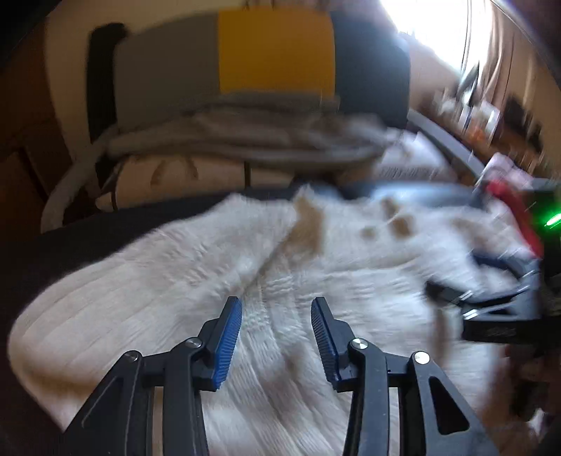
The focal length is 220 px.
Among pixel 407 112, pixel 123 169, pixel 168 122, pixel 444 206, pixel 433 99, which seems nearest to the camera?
pixel 444 206

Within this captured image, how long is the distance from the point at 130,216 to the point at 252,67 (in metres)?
0.614

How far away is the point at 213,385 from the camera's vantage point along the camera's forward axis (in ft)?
0.200

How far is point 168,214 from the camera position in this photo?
0.217 metres

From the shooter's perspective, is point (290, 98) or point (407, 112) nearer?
point (290, 98)

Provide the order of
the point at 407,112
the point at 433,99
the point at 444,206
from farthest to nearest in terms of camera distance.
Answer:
the point at 433,99 → the point at 407,112 → the point at 444,206

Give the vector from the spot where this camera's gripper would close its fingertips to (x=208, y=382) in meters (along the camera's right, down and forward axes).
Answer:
(-0.023, 0.014, -0.070)

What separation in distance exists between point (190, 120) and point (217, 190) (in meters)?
0.263

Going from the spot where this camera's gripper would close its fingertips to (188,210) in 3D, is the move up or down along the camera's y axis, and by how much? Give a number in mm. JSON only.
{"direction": "up", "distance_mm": 71}

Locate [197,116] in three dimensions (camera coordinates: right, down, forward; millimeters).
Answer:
(-218, -351, 488)

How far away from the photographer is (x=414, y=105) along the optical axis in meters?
0.859

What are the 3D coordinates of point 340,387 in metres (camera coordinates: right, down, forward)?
(0.023, 0.052, 0.062)

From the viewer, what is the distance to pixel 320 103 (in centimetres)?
57.0

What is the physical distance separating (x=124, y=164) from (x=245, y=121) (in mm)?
350

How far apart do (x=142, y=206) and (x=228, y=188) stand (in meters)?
0.225

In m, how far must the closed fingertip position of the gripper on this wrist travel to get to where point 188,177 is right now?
0.399

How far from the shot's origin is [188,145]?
456mm

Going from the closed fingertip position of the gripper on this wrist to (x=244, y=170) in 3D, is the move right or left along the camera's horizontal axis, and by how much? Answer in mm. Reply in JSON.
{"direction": "left", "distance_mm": 71}

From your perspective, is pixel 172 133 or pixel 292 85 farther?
pixel 292 85

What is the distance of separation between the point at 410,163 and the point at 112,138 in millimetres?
967

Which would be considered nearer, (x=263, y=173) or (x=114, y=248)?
(x=114, y=248)

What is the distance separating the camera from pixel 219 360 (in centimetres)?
7.1

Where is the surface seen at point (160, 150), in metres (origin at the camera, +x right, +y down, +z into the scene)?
(-0.302, -0.241, 0.459)

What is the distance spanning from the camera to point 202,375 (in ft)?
0.202

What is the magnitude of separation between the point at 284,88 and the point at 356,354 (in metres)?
0.740

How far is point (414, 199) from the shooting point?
0.265m

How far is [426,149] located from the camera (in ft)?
1.981
